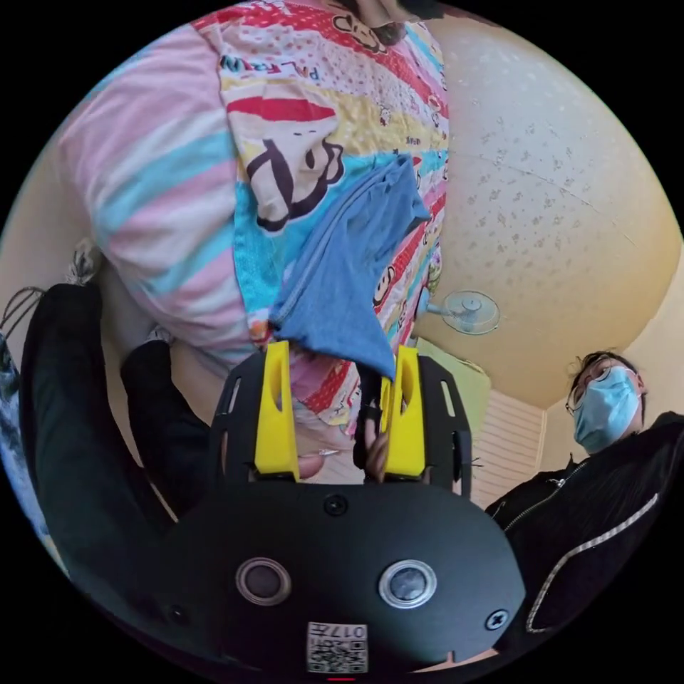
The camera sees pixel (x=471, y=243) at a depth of 1139 millimetres.
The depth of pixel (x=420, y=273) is 995 millimetres.
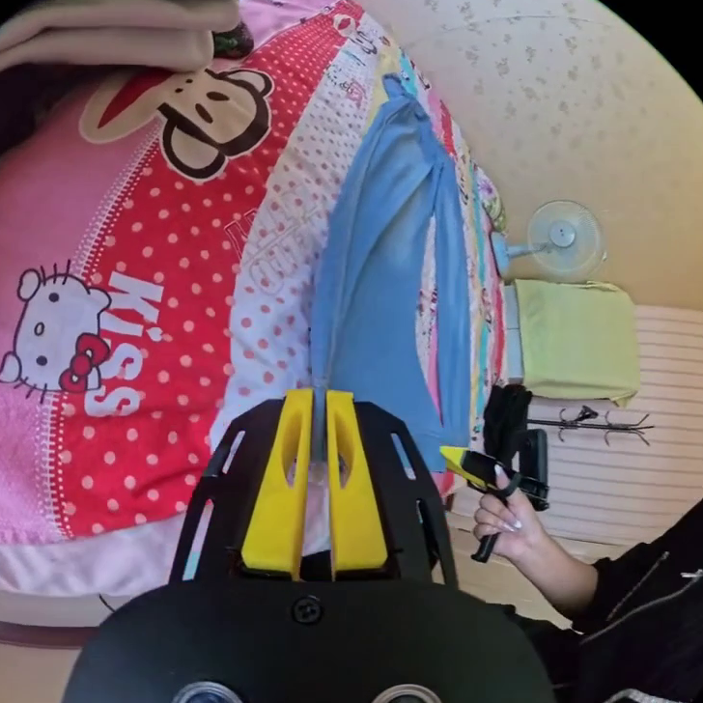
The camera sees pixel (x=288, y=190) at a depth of 246 millimetres.
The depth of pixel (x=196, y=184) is 175 millimetres.
